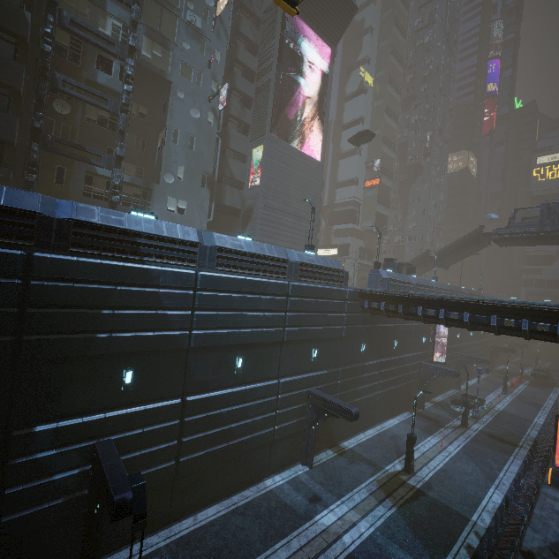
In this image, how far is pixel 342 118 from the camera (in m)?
58.2

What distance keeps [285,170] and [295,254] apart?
53.8 feet

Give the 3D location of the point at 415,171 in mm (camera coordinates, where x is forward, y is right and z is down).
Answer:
(66479, 32021, -25376)

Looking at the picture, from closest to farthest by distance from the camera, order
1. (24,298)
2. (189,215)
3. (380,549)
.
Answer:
(24,298) < (380,549) < (189,215)

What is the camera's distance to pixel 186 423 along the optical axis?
13.4m

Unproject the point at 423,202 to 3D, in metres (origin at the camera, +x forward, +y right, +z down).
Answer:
(64.49, 32.87, -17.55)

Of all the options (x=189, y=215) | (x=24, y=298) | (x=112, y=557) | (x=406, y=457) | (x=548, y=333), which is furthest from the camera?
(x=189, y=215)

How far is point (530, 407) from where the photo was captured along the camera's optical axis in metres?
34.3

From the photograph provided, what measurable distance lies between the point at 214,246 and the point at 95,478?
1024cm

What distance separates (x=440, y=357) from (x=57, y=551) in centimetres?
3594

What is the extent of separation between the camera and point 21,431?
9.54m

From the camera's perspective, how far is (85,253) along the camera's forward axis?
11431mm

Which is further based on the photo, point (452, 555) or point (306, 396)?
point (306, 396)

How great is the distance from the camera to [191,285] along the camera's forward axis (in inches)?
518

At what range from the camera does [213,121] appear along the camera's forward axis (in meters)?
27.0

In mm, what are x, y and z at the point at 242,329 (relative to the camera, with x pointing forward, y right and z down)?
(15234, -2001, 2713)

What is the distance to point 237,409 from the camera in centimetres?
1524

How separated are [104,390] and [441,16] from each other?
9571 cm

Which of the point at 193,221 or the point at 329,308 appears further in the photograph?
the point at 193,221

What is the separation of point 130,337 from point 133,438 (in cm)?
428

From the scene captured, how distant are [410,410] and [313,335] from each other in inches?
733

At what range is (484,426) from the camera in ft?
90.7

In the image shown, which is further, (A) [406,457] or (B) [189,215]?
(B) [189,215]
